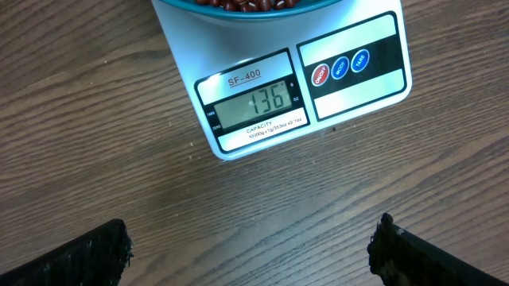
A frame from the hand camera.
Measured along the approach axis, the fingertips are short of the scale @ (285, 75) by 108 millimeters.
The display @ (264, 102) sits 107 millimeters from the gripper's fingertips.
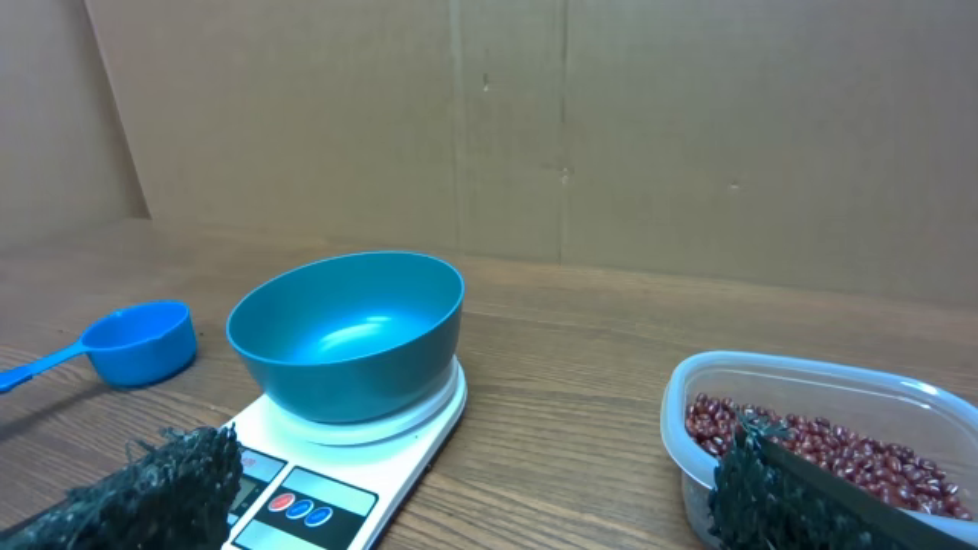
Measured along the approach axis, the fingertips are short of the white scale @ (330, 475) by 157 millimeters.
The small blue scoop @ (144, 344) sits 443 millimeters from the gripper's fingertips.
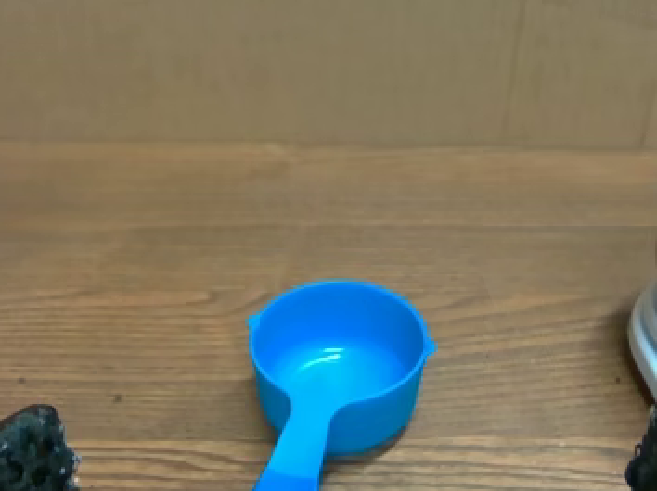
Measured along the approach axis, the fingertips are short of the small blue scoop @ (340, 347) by 199 millimeters.
